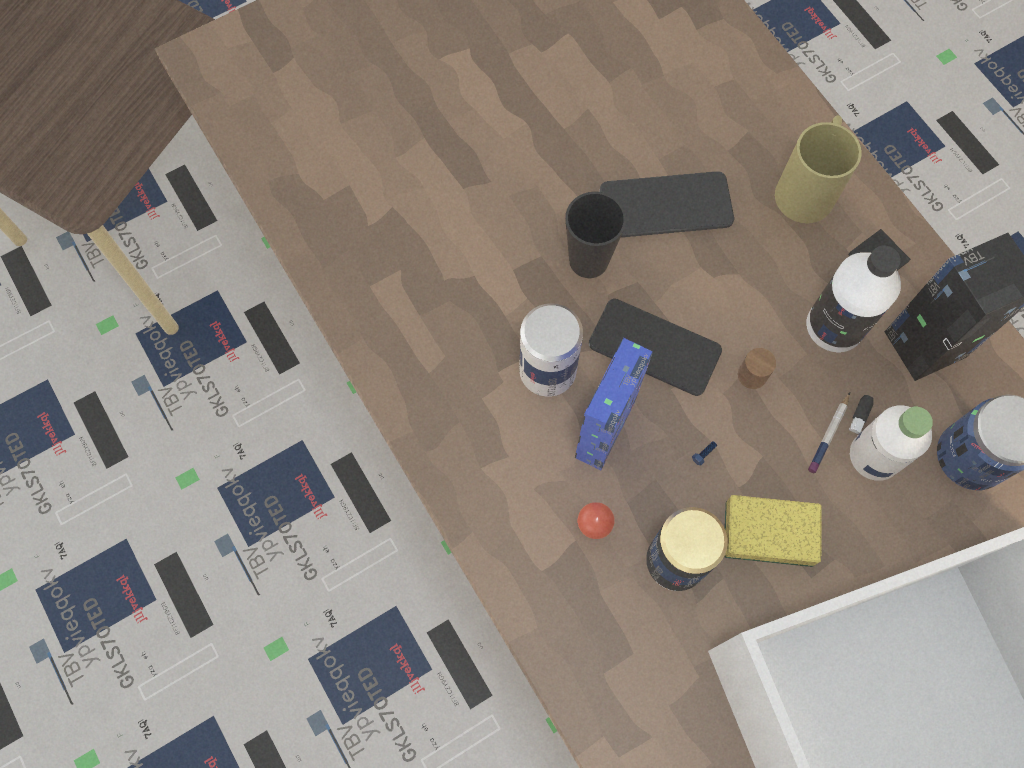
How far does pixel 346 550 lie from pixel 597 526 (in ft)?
3.038

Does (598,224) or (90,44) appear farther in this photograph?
(90,44)

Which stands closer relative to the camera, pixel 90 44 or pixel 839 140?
pixel 839 140

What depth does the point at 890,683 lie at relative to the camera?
1.115 meters

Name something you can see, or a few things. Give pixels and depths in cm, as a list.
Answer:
- cylinder (756,368): 119.0 cm
- phone (668,341): 123.7 cm

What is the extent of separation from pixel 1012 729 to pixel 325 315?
2.856 ft

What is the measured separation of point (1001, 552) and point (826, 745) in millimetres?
264

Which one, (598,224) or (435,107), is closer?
(598,224)

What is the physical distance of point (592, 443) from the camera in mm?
1119

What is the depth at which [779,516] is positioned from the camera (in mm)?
1146

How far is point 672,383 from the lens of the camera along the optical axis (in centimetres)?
122.1

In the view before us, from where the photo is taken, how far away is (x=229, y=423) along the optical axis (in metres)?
2.038

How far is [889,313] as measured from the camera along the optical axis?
1.259 meters

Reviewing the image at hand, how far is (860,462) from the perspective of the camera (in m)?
1.176

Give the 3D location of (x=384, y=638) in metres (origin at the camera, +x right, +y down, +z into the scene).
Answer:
(-0.228, 0.455, 1.905)

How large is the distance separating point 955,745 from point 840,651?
0.144 m

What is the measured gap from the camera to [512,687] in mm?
1878

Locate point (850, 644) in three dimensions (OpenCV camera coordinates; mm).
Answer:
(358, 276, 1128)
